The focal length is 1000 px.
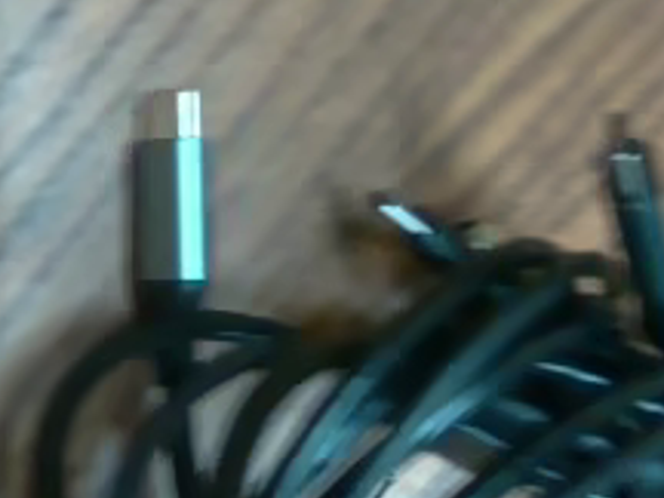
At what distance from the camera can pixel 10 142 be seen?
139mm

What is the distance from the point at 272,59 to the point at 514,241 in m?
0.05

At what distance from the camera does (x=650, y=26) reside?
0.634 ft

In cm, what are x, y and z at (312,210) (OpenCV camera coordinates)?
(-0.4, -0.6, 16.3)

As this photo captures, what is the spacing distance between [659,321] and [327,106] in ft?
0.20

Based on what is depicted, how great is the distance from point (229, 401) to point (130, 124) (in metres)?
0.05

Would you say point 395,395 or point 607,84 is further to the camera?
point 607,84

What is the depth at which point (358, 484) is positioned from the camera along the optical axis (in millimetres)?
144

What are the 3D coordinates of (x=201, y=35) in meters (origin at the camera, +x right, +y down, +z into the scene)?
(-0.020, -0.033, 0.152)

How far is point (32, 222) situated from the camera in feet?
0.46

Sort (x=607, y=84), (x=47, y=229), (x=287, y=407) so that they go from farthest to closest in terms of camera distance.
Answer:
(x=607, y=84)
(x=287, y=407)
(x=47, y=229)

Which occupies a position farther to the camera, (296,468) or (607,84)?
(607,84)

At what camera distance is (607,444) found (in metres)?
0.16

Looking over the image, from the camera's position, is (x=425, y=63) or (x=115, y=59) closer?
(x=115, y=59)

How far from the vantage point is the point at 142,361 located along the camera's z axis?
15.1 centimetres

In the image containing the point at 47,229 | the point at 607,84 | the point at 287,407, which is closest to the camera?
the point at 47,229

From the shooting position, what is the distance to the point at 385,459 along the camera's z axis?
0.14m

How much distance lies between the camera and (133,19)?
146mm

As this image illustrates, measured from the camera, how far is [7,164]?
139 millimetres

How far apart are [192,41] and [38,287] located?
1.73 inches

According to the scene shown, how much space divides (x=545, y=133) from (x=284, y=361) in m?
0.06

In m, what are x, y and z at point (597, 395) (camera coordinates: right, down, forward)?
(0.038, 0.022, 0.161)
